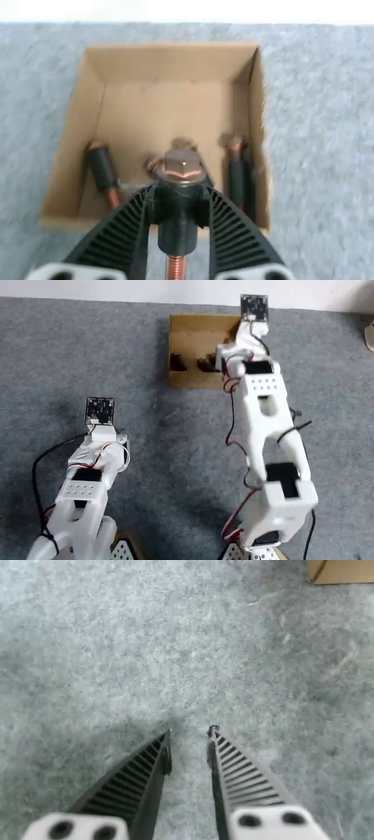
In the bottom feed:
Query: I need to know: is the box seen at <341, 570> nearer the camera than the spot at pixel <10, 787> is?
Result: No
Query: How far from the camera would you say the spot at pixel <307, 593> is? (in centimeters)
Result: 18.4 cm from the camera.
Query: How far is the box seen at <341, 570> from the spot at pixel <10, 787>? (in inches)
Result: Looks like 9.4 in.
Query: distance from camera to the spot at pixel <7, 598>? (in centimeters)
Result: 18.7 cm or so.
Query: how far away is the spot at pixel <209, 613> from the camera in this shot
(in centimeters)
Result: About 18.0 cm from the camera.
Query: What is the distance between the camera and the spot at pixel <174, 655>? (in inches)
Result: Maybe 6.7 in.
